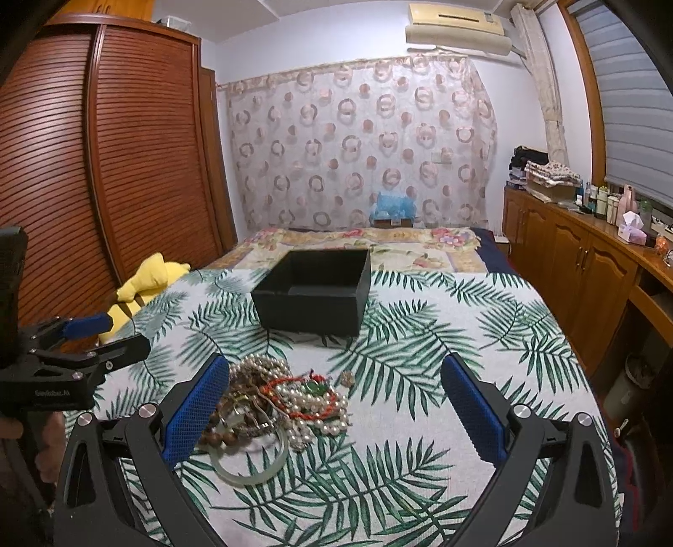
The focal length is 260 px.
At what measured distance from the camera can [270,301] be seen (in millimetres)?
296

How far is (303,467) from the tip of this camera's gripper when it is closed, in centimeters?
11.4

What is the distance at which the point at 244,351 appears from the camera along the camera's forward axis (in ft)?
0.95

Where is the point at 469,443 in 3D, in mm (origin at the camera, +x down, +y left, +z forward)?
(128, -107, 158)

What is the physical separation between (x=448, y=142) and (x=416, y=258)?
4.125 feet

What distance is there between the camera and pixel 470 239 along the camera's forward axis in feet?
4.14

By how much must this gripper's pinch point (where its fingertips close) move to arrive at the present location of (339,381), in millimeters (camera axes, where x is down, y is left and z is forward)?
(58, -3, 111)

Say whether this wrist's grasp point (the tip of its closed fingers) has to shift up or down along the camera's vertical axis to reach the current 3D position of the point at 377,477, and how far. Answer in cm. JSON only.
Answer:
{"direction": "down", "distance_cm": 10.6}

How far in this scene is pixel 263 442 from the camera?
0.604 feet

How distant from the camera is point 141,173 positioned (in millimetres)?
809

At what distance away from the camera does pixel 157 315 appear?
379 millimetres

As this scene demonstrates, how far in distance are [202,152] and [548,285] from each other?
2189 millimetres

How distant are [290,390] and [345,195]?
207.5cm

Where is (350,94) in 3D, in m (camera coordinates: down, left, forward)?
(-1.529, -0.122, 1.681)

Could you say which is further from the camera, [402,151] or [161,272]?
[402,151]

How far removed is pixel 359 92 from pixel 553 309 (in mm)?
2089

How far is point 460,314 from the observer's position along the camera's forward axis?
30.3 cm

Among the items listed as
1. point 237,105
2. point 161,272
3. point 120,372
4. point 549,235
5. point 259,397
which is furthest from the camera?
point 237,105

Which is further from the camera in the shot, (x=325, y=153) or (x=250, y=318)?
(x=325, y=153)

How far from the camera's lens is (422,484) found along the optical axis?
13.8 cm

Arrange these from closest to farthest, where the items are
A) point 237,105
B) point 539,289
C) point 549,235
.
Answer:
point 549,235 → point 539,289 → point 237,105

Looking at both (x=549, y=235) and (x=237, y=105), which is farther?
(x=237, y=105)

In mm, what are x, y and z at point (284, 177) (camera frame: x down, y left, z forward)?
(-936, 447, 2118)

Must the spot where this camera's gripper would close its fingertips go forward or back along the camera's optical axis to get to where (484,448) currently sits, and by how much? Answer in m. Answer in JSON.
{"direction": "back", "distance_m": 0.069}

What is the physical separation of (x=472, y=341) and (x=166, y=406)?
287 millimetres

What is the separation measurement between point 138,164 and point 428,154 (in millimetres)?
1960

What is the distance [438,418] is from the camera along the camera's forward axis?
0.19 metres
